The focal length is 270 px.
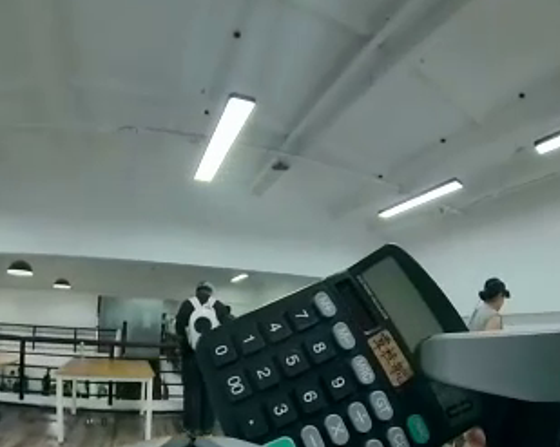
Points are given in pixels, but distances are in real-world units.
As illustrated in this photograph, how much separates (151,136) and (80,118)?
2.854 ft

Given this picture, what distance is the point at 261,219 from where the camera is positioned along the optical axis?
4.402 meters

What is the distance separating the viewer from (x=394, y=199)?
15.111 feet

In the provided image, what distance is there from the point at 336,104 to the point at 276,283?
4.529 meters

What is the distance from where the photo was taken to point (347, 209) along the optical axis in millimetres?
5000

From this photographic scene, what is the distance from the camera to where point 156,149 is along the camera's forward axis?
3367mm

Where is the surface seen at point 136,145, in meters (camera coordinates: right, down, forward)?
(-1.748, -1.091, 3.258)

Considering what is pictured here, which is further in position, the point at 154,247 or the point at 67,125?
the point at 154,247

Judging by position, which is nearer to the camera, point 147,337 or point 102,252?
point 102,252

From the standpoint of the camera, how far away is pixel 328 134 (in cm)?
332.9

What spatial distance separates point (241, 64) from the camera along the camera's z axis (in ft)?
8.246

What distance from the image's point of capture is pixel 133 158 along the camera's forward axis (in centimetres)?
343.1

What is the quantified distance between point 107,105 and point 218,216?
2.108 meters

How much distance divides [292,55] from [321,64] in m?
0.271

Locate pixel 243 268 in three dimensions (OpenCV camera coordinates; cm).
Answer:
(-51.7, 65.2, 399.7)

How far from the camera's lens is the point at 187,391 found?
2.223m

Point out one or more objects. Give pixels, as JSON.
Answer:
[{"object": "tilted calculator", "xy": [323, 380]}]

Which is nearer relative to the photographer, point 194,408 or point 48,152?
point 194,408
